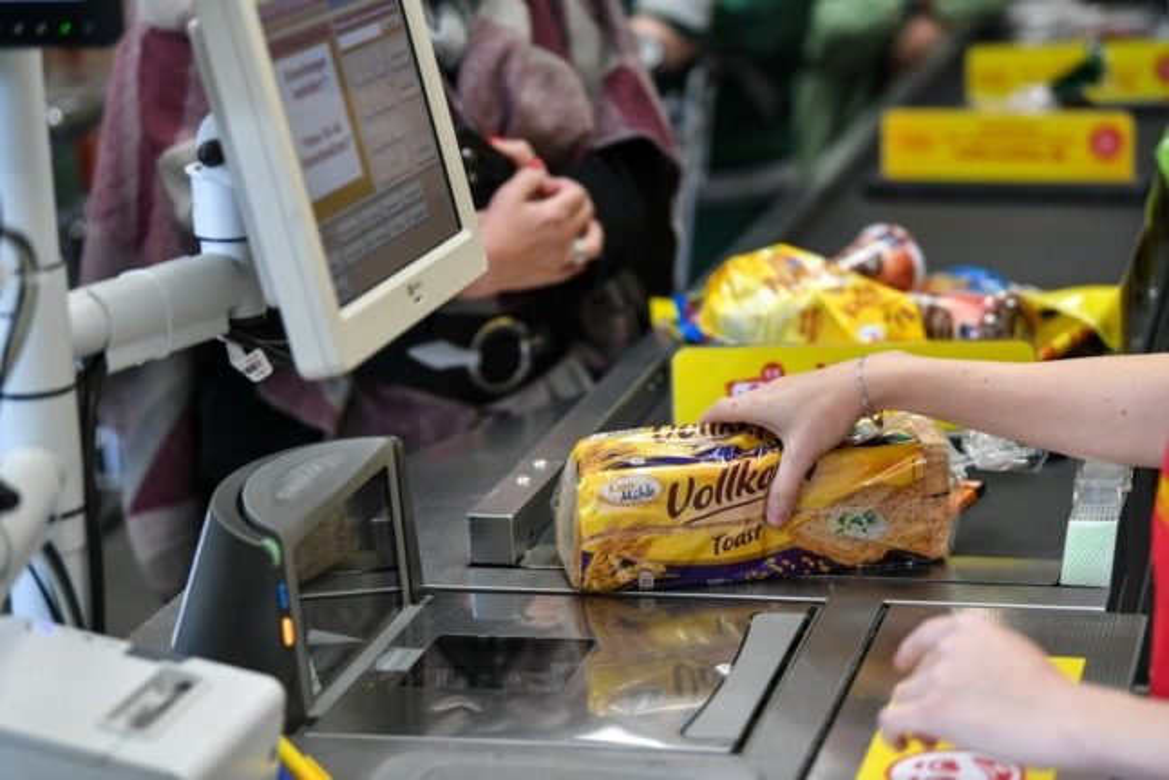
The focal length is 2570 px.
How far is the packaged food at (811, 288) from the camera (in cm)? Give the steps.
Edge pixels: (695, 315), (921, 311)
Physical size ≈ 17.1 cm
Apparent size = √((921 − 695)² + (315 − 311)²) = 226 px
Distance from the camera = focal length × physical size / apparent size = 2570 × 17.1 / 226 = 194.5 cm
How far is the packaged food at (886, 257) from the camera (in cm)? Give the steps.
Edge pixels: (840, 251), (923, 283)
Physical size ≈ 7.2 cm
Apparent size = √((923 − 840)² + (283 − 251)²) = 89 px
Distance from the camera = focal length × physical size / apparent size = 2570 × 7.2 / 89 = 207.9 cm
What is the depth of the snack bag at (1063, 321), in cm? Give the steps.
Edge pixels: (1017, 294), (1121, 294)
Physical size ≈ 8.1 cm
Apparent size = 1121 − 1017 = 104 px
Distance from the camera = focal length × physical size / apparent size = 2570 × 8.1 / 104 = 200.2 cm
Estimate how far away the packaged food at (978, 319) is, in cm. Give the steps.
Edge pixels: (921, 318), (1029, 318)
Physical size ≈ 8.3 cm
Apparent size = 1029 − 921 = 108 px
Distance from the camera = focal length × physical size / apparent size = 2570 × 8.3 / 108 = 197.5 cm
